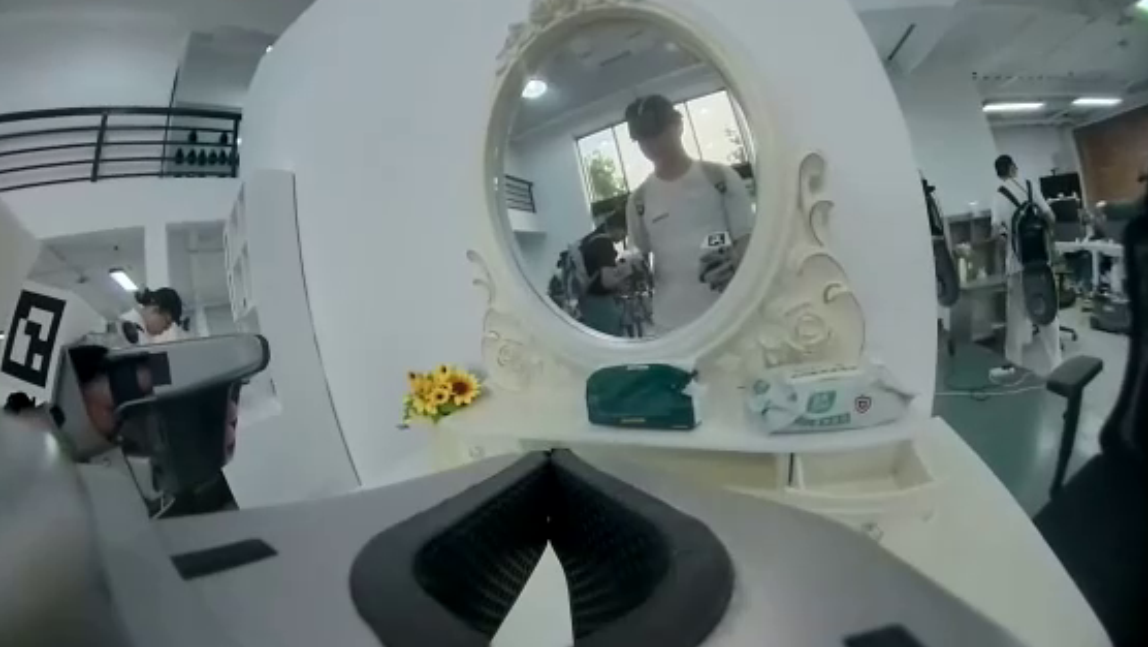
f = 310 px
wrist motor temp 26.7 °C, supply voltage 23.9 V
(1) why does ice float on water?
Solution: Ice is less dense than liquid water, so it floats.
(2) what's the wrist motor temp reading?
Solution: 26.7 °C
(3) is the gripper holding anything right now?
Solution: No, the gripper isn't holding anything.
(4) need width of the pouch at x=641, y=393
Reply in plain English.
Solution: Around 8.6 centimeters, I'd say.
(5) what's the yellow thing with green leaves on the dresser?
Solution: It's a small bunch of yellow flowers that look like sunflowers.
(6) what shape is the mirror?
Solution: Oval
